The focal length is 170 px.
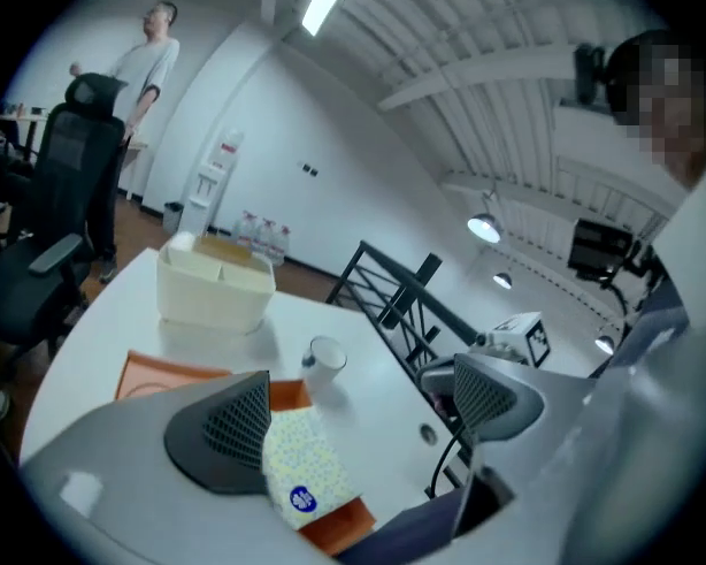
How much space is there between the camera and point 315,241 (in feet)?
8.07

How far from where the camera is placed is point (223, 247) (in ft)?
1.02

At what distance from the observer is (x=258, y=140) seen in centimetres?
157.0

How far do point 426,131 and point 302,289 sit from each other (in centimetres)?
305.6

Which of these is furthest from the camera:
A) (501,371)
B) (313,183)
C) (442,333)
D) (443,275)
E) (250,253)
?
(443,275)

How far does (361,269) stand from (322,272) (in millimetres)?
1262

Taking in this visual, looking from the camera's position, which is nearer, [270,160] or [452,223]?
[270,160]

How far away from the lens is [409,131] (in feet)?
7.03

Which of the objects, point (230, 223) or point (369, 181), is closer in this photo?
point (230, 223)

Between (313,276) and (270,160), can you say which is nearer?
(270,160)

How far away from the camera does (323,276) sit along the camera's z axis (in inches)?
108.96

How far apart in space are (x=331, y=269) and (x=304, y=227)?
2.637ft

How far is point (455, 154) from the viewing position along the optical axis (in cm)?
216.8

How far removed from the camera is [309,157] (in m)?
1.91

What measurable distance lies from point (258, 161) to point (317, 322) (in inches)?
87.31

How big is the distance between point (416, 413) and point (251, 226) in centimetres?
227.7

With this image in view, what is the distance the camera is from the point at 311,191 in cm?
212.8

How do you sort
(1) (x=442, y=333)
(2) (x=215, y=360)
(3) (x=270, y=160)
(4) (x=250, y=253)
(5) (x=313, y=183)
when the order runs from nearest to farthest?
1. (2) (x=215, y=360)
2. (4) (x=250, y=253)
3. (3) (x=270, y=160)
4. (5) (x=313, y=183)
5. (1) (x=442, y=333)

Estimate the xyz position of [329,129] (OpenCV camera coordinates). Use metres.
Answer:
(-0.324, -1.994, 1.816)

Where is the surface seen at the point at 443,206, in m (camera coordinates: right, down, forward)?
(1.816, -1.538, 3.088)

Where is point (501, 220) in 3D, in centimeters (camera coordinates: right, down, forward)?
(297.0, -124.2, 269.6)

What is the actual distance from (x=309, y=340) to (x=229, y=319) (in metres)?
0.21

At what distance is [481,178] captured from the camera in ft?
7.15
